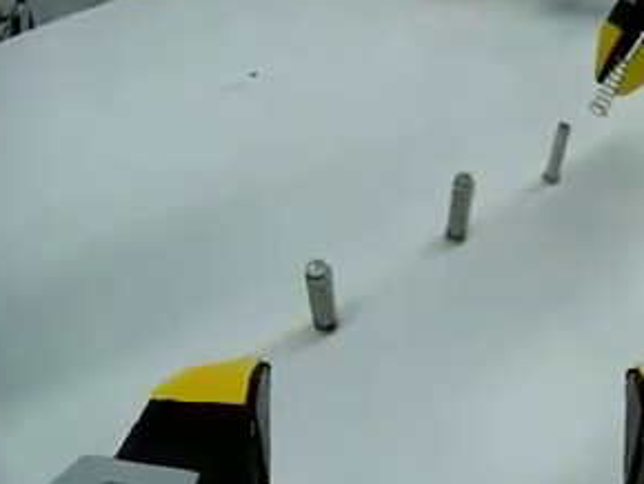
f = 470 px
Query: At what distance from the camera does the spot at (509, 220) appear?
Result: Approximately 34.9 cm
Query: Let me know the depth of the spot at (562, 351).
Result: Approximately 26.3 cm
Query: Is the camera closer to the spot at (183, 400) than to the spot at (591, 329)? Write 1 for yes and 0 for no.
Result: 1
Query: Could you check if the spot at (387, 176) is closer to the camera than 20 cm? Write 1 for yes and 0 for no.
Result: 0
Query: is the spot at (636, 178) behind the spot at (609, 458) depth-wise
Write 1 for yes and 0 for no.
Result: 1
